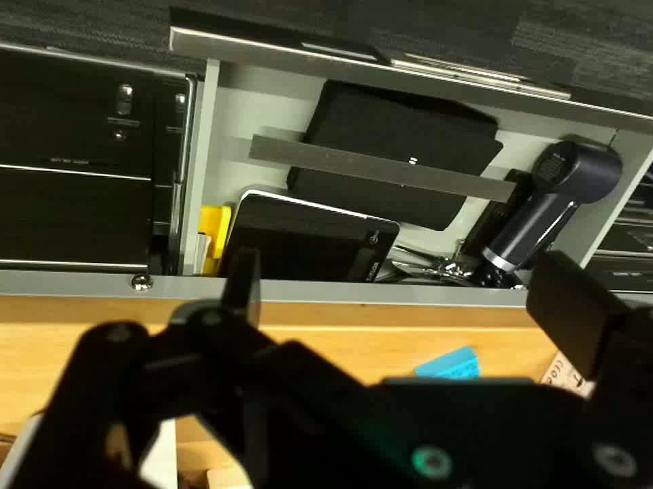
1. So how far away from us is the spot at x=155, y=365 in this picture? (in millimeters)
That's 105 millimeters.
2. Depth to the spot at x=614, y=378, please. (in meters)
I'd say 0.090 meters.
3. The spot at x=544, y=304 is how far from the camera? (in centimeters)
Roughly 15.5 centimeters from the viewpoint.
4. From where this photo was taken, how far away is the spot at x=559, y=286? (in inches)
I'd say 5.8 inches.
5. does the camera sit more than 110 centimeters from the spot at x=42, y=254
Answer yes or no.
No.
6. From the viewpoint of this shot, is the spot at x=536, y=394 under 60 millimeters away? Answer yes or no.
No.
